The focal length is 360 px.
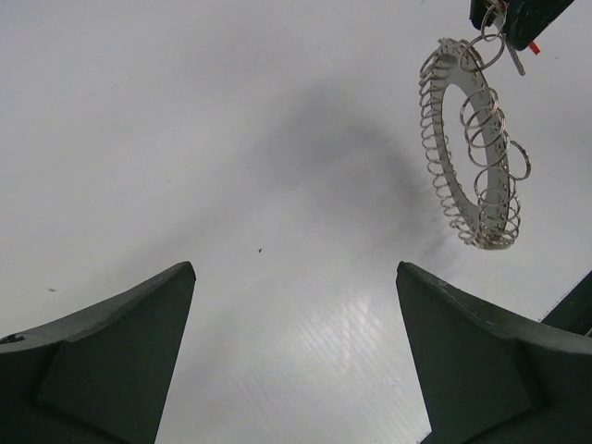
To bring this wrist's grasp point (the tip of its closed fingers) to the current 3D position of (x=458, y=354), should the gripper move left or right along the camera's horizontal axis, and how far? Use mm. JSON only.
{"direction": "right", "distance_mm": 43}

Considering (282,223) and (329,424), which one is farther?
(282,223)

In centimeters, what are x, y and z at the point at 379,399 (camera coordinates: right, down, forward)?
(6.3, 13.2, 27.8)

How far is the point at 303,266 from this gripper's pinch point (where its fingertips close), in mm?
169

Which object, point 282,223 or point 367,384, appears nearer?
point 367,384

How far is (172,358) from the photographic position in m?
0.13

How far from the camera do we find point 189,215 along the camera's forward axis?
0.33m

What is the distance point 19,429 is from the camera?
0.202ft

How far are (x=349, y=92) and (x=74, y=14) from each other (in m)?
0.35

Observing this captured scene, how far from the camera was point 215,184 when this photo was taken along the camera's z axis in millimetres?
347

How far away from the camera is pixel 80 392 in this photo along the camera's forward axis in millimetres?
73

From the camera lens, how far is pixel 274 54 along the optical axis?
417mm

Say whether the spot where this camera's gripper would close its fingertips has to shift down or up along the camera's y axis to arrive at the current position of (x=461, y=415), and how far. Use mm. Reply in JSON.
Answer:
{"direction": "down", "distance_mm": 31}

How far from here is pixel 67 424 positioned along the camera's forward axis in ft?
0.23

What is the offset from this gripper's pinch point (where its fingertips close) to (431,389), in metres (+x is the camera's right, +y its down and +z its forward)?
(0.043, 0.033, -0.038)

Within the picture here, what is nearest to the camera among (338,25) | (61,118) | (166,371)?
(166,371)

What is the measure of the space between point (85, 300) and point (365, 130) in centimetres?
30.6

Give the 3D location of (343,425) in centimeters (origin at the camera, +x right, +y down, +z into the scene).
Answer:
(3.4, 14.8, 27.0)

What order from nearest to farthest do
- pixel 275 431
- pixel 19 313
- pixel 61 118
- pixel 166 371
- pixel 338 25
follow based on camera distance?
pixel 166 371
pixel 275 431
pixel 19 313
pixel 61 118
pixel 338 25

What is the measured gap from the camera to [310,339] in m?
0.29

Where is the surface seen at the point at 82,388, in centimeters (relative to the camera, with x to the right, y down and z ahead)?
(-4.4, 3.3, 7.4)

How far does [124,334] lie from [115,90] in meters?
0.38

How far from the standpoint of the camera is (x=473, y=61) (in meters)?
0.20

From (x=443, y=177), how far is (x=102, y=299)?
12.96 inches

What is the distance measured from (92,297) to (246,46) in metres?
0.32

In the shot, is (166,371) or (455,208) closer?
(166,371)

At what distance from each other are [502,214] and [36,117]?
1.436 feet
